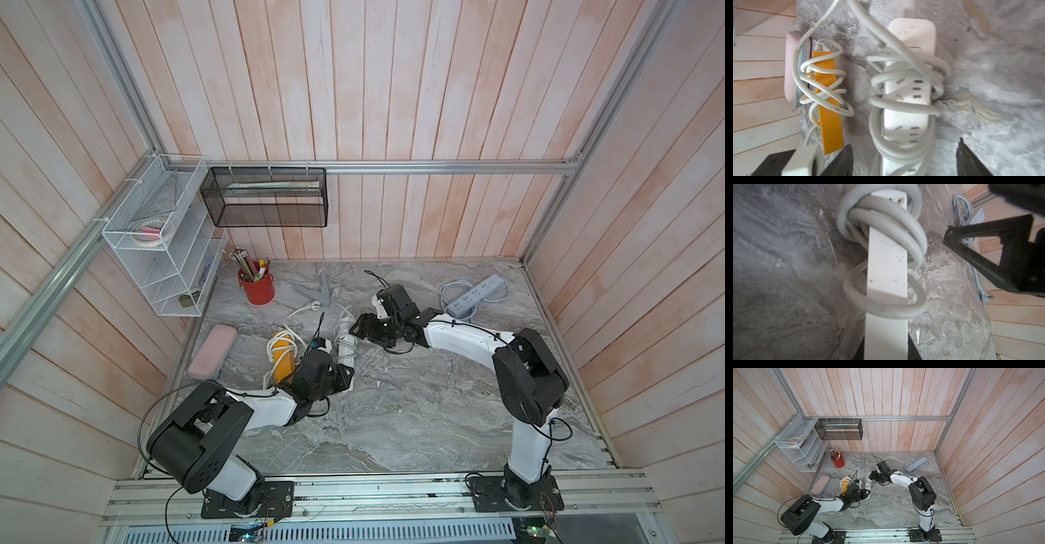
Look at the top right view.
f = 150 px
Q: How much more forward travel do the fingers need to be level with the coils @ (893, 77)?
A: about 4.2 cm
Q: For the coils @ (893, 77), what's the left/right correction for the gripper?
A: left by 1.1 cm
